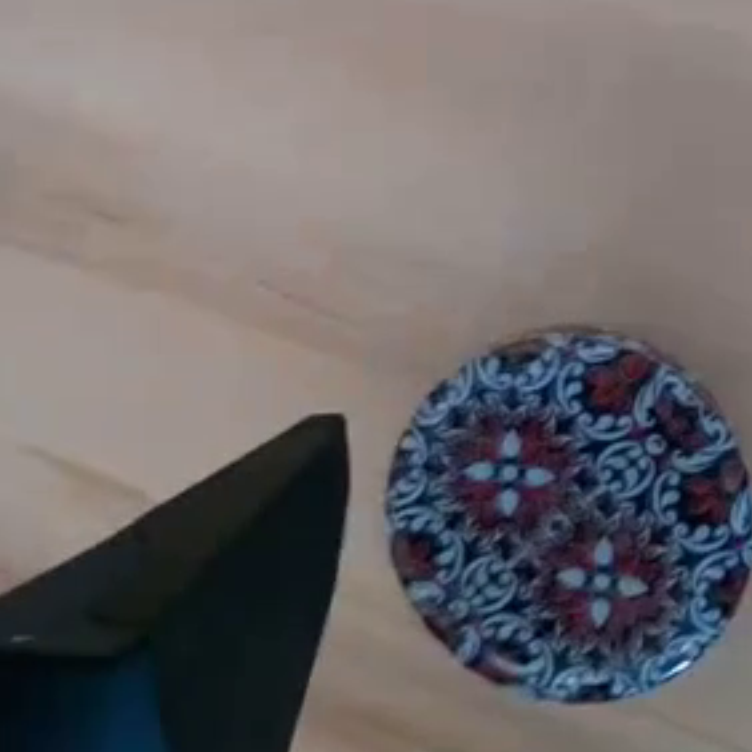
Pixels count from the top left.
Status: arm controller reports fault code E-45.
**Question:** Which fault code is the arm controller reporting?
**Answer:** The arm controller is reporting fault code E-45.

**Question:** Tell me the distance from the viewpoint to the small round tin at pixel column 566, row 510.
**Answer:** approx. 142 mm

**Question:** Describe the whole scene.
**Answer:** A round object with a glossy red, white and dark blue floral pattern rests on a pale wooden surface. A dark, pointed shape, likely part of the gripper, comes in from the lower left with a patch of blue at the bottom. The rest of the surface in view is bare.

**Question:** 30 mm wide hole, the small round tin at pixel column 566, row 510 pass or not
(yes/no)
**Answer:** no

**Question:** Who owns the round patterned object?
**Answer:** Can't tell from the photo.

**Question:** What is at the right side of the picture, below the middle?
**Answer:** It is a round, shiny object with a floral pattern, which looks like a tin or a lid.

